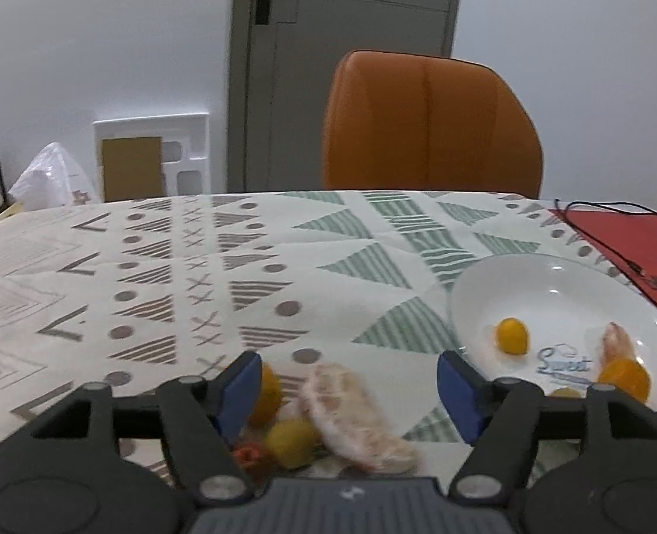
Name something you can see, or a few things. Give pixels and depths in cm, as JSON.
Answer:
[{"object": "yellow-green fruit", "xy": [291, 443], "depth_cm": 21.3}, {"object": "grey door", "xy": [350, 17], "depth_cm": 146.4}, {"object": "orange chair", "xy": [429, 131], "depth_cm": 79.9}, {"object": "peeled pomelo segment", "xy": [356, 416], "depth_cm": 23.6}, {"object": "white plate", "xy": [543, 281], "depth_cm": 34.7}, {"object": "patterned tablecloth", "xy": [81, 269], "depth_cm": 35.0}]

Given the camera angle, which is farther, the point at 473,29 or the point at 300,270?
the point at 473,29

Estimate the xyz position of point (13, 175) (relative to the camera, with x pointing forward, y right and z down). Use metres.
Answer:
(1.440, -1.319, -0.368)

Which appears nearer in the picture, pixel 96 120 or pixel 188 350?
pixel 188 350

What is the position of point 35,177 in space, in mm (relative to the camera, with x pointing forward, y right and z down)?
(1283, -1056, -309)

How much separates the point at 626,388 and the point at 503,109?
27.80 inches

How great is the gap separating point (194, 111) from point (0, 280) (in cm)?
137.1

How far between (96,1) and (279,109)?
85.6 cm

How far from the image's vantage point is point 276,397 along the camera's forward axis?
232 millimetres

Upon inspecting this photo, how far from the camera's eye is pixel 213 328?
301 millimetres

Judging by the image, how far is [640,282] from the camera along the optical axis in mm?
417

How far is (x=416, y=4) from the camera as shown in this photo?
148.1 centimetres

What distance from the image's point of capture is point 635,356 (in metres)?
0.283

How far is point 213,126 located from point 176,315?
1.432 meters

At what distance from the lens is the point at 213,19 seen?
136.8cm

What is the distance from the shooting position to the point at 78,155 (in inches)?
58.71

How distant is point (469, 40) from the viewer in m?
1.475

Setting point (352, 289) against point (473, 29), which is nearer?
point (352, 289)
